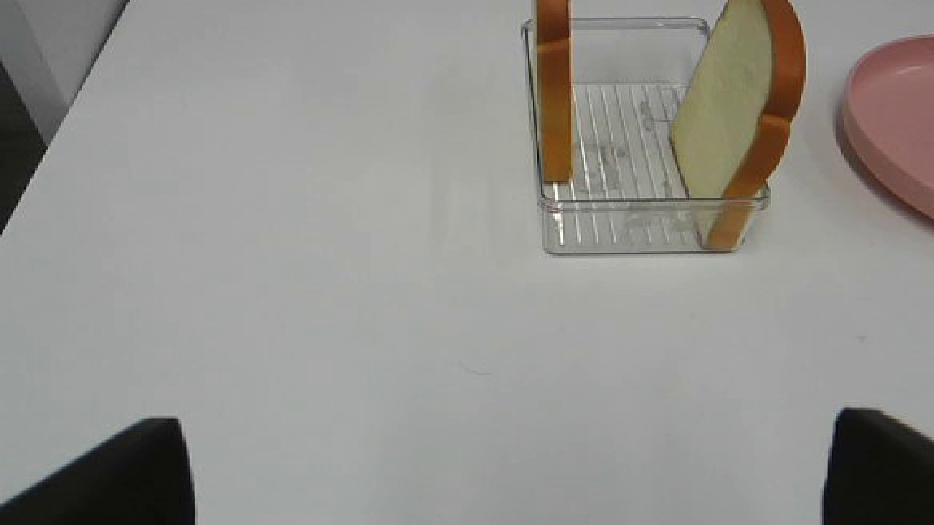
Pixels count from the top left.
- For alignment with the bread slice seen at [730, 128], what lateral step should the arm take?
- It's 133 mm to the right.
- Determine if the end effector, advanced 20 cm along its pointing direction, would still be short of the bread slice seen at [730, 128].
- yes
